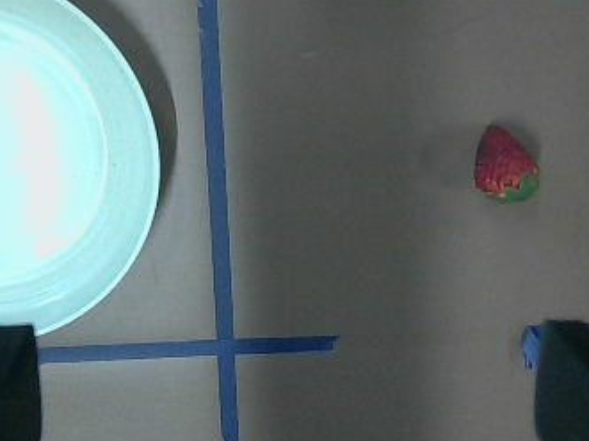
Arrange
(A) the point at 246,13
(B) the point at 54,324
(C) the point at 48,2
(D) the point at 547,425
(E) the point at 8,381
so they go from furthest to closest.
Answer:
(B) the point at 54,324, (A) the point at 246,13, (C) the point at 48,2, (D) the point at 547,425, (E) the point at 8,381

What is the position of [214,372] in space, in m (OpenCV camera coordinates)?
(-0.046, 0.086, 0.481)

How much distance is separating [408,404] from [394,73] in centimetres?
19.4

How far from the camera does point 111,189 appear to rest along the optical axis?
1.401ft

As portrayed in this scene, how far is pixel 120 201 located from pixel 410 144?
0.154 metres

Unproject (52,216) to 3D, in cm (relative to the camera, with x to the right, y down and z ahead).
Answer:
(-12.8, -0.2, 43.5)

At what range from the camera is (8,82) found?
40.8 centimetres

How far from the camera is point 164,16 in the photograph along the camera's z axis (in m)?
0.407

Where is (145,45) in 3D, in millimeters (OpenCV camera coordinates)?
(-75, -88, 411)

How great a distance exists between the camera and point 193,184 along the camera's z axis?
44.0cm

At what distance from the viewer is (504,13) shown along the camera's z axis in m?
0.419

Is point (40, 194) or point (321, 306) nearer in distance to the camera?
point (40, 194)

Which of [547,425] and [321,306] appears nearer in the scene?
[547,425]

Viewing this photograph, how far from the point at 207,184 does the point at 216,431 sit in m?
0.152

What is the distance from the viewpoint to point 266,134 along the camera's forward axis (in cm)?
43.3

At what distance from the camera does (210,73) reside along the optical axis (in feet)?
1.374

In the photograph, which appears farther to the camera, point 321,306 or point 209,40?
point 321,306

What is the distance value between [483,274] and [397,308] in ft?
0.164

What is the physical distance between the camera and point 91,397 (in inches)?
18.96

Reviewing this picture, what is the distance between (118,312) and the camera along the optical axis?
1.521ft

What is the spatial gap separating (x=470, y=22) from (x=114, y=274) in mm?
223

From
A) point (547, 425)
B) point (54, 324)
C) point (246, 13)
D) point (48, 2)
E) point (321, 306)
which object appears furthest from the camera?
point (321, 306)

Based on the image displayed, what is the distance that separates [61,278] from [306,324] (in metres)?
0.138
